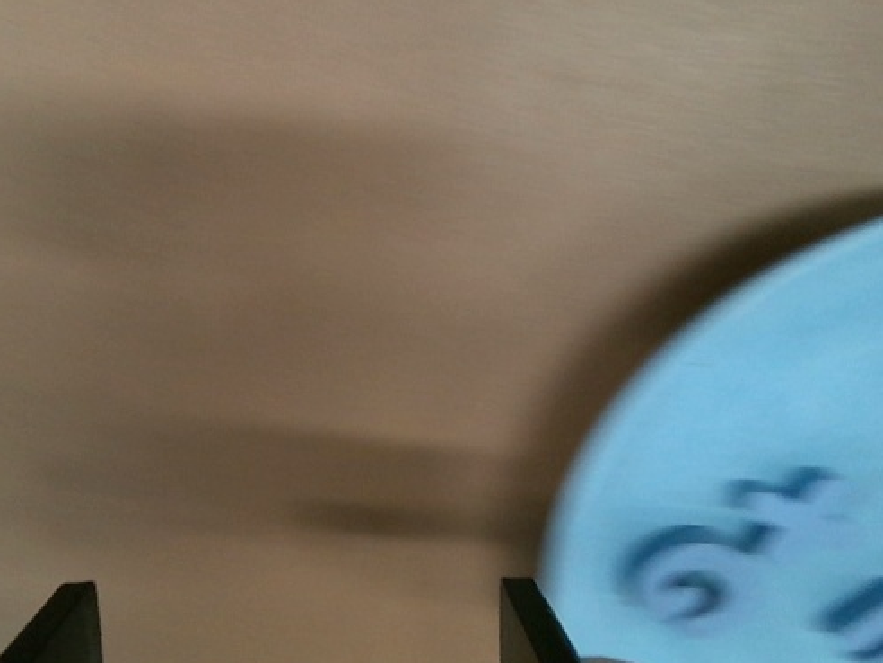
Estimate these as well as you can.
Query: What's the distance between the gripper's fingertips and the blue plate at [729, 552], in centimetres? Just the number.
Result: 12.1
